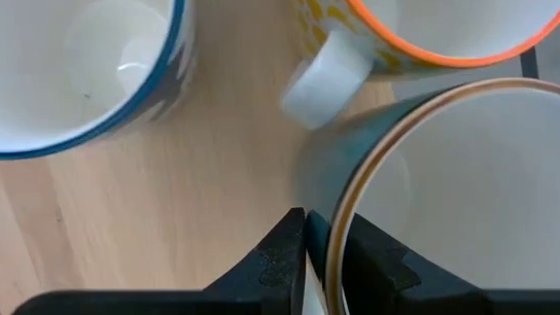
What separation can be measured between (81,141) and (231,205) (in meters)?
0.27

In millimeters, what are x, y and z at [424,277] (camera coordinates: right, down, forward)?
(27, 22, 61)

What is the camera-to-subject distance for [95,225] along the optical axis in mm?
324

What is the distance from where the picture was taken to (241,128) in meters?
0.32

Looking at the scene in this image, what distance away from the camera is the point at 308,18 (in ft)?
0.38

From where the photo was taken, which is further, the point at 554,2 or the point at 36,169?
the point at 36,169

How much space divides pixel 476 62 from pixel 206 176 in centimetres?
28.1

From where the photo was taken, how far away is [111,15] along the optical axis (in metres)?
0.18

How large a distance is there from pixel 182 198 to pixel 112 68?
6.98 inches

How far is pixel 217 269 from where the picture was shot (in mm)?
346

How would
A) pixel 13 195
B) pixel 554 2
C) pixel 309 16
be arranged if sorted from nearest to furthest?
pixel 554 2 < pixel 309 16 < pixel 13 195

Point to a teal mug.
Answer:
[459,212]

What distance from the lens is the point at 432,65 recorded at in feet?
0.28

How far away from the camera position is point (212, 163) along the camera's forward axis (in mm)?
333

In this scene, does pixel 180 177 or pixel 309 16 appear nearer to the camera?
pixel 309 16

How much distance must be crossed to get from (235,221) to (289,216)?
0.26m

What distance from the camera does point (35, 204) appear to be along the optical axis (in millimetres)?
315

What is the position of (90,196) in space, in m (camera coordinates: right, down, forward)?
(-0.181, 0.037, 0.321)
